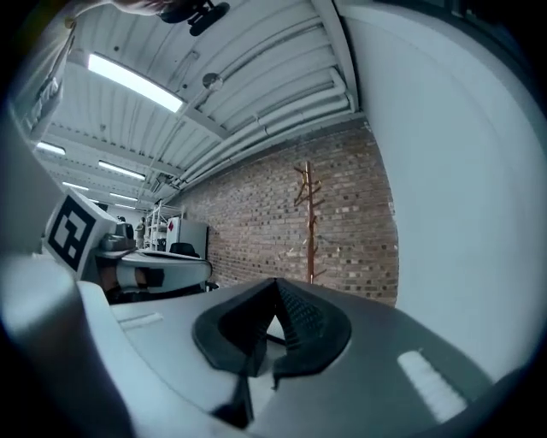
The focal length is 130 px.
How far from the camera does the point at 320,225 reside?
1.197 m

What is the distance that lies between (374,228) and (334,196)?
1.534ft

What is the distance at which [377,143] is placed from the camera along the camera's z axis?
987 mm

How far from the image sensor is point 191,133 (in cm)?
168.7

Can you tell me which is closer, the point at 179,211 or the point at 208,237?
the point at 208,237

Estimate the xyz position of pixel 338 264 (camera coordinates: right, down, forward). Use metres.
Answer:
(0.545, 0.424, 1.048)

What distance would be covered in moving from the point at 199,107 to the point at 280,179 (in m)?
1.498

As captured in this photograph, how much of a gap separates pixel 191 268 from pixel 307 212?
4.025ft

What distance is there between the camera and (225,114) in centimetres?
143.8

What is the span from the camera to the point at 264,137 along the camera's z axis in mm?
1505

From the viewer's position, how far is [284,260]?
132.8 centimetres

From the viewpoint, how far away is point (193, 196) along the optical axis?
108.34 inches

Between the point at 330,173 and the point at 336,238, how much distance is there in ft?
2.134

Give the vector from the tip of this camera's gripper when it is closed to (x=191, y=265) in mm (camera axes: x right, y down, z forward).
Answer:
(-98, 5, 26)

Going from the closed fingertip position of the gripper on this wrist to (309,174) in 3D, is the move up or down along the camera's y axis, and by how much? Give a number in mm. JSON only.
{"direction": "up", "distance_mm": 323}

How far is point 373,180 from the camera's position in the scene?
997 mm

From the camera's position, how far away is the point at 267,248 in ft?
4.768

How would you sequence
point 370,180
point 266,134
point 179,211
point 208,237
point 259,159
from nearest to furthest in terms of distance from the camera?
1. point 370,180
2. point 266,134
3. point 259,159
4. point 208,237
5. point 179,211

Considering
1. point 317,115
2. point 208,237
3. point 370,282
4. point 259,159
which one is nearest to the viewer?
point 370,282

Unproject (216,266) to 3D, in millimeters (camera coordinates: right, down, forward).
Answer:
(-991, 796, 1892)

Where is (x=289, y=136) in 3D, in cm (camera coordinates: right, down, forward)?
(15.2, -107.9, 154.7)

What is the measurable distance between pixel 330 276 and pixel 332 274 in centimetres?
3.4

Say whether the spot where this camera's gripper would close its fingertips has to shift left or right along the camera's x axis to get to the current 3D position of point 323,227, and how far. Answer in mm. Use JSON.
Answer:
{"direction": "right", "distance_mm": 439}

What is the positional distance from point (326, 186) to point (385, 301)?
1187 millimetres

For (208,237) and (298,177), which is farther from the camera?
(208,237)

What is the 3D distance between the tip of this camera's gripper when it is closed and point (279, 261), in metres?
1.319

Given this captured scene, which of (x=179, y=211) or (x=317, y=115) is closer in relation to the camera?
(x=317, y=115)
